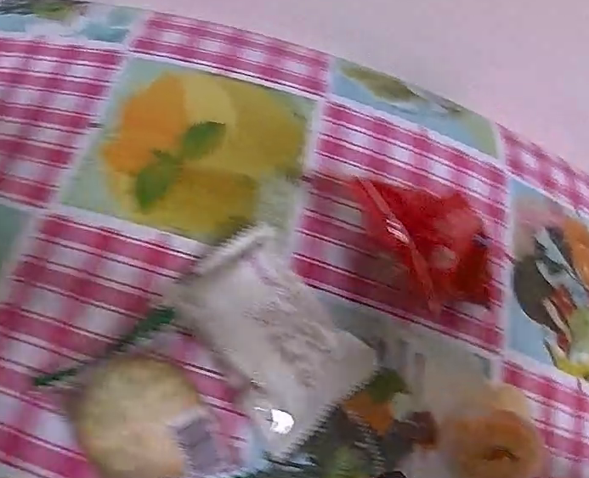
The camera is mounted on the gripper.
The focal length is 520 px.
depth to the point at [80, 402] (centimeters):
17.6
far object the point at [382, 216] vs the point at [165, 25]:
point at [165, 25]
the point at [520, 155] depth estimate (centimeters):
33.8
